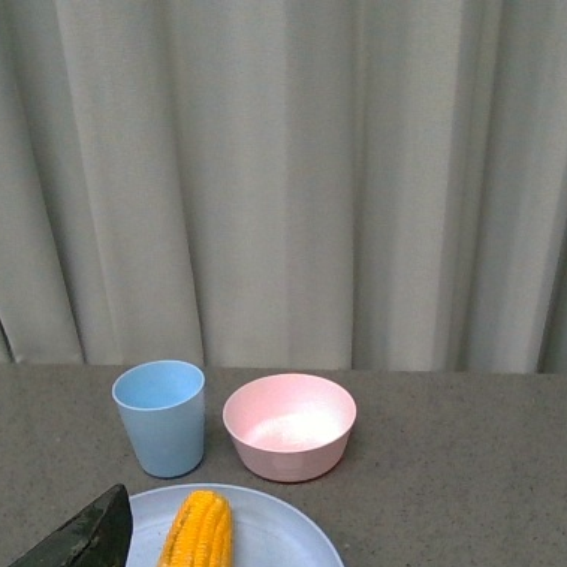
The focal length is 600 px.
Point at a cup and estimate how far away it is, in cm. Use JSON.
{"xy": [141, 392], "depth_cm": 52.8}
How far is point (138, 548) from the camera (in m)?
0.450
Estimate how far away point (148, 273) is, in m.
0.629
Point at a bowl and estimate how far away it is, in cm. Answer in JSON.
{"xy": [287, 422], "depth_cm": 58.6}
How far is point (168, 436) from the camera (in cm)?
49.6
